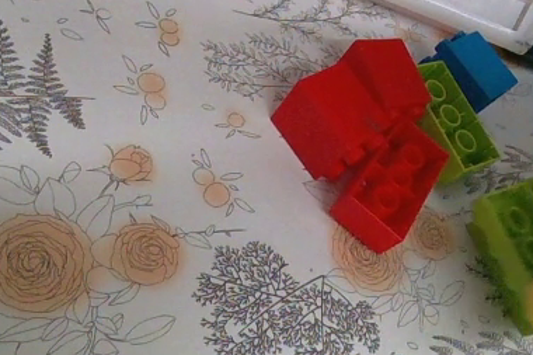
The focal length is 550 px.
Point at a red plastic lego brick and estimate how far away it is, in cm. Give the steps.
Pixel: (382, 201)
Edge pixels: (364, 165), (421, 208)
Apparent span = √((421 − 364)² + (208 − 165)²) = 71 px
Actual span ≈ 3.3 cm
Depth = focal length × actual span / apparent span = 550 × 3.3 / 71 = 25.6 cm
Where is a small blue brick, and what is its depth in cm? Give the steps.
Pixel: (484, 79)
Edge pixels: (443, 40), (502, 94)
Apparent span = √((502 − 443)² + (94 − 40)²) = 80 px
Actual span ≈ 4.4 cm
Depth = focal length × actual span / apparent span = 550 × 4.4 / 80 = 30.2 cm
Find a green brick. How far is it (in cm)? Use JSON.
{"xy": [450, 121], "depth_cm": 29.3}
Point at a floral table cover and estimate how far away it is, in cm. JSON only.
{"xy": [58, 216], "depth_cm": 21.1}
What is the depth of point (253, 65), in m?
0.279
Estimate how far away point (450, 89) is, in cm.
30.0
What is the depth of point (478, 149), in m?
0.294
